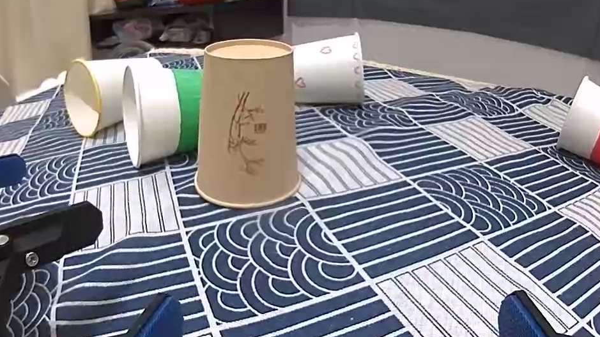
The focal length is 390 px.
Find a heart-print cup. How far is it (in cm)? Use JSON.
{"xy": [331, 69], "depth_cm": 34.4}
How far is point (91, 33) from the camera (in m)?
1.098
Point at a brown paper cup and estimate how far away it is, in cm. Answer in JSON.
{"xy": [248, 126], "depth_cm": 20.3}
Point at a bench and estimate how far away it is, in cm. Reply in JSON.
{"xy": [401, 273], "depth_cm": 18.3}
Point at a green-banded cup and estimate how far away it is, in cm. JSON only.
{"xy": [161, 120], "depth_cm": 23.9}
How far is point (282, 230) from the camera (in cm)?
20.9
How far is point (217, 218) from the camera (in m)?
0.216
